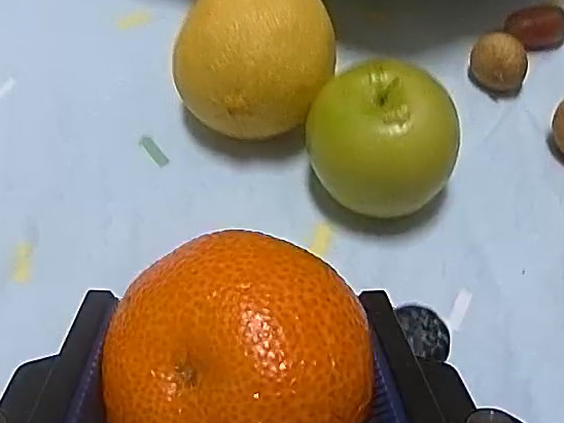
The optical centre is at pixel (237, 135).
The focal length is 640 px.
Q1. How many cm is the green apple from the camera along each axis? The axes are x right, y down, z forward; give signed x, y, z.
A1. (4.1, -0.5, 17.6)

